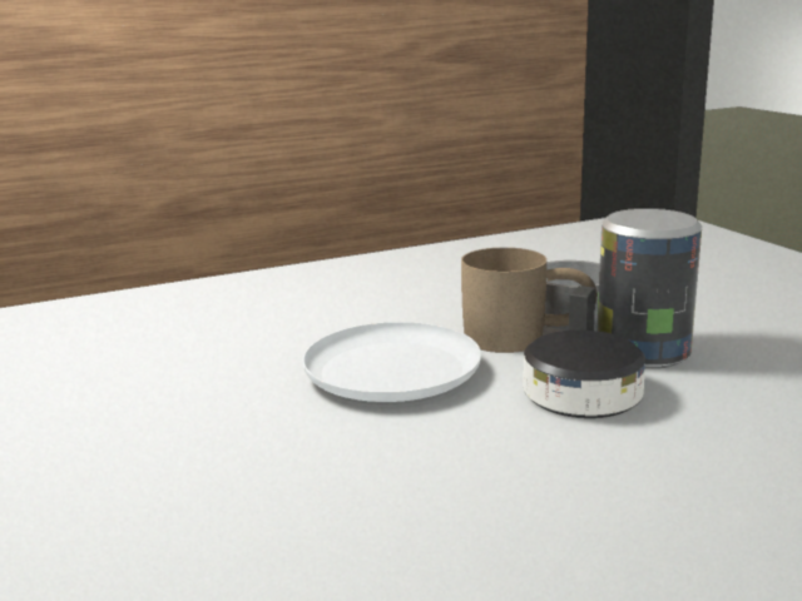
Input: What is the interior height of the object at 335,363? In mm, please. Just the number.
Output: 14
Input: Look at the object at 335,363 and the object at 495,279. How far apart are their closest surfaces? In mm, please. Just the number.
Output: 12
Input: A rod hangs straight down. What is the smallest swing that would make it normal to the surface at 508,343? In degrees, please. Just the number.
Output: 86
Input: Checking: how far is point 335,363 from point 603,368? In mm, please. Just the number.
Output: 215
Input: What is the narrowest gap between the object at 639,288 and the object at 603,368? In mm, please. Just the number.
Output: 17
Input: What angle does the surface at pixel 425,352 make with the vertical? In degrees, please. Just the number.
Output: 90
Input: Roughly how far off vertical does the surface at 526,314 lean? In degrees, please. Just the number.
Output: 2
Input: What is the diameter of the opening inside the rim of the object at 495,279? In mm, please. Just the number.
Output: 68
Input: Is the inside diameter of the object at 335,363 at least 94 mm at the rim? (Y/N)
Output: Y
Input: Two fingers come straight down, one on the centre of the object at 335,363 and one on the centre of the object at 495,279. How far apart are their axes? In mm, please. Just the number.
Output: 114
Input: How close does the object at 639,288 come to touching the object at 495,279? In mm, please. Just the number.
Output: 5
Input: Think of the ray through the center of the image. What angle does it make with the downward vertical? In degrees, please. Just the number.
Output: 70
